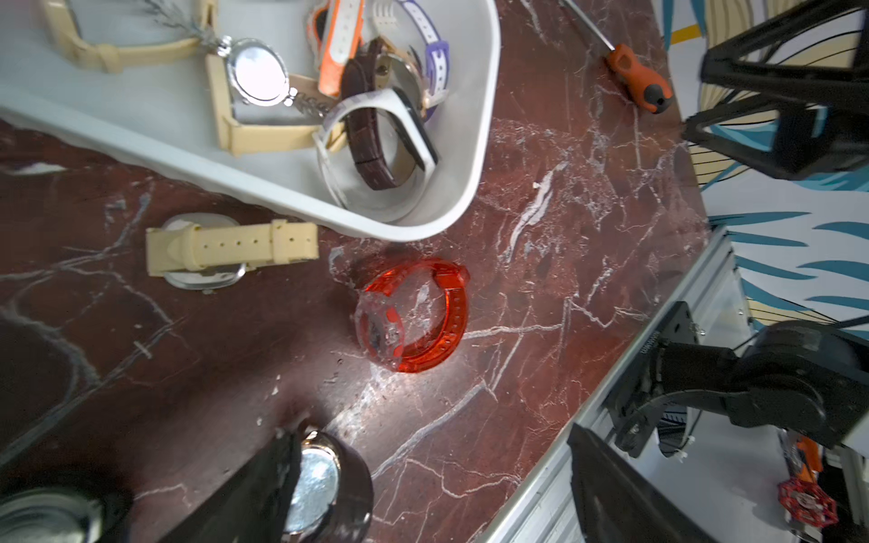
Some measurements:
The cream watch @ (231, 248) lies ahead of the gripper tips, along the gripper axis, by 5.3 cm.
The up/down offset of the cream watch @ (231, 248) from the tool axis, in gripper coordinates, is 3.9 cm up.
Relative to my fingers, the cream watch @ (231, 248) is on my left.
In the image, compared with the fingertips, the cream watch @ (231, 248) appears higher.
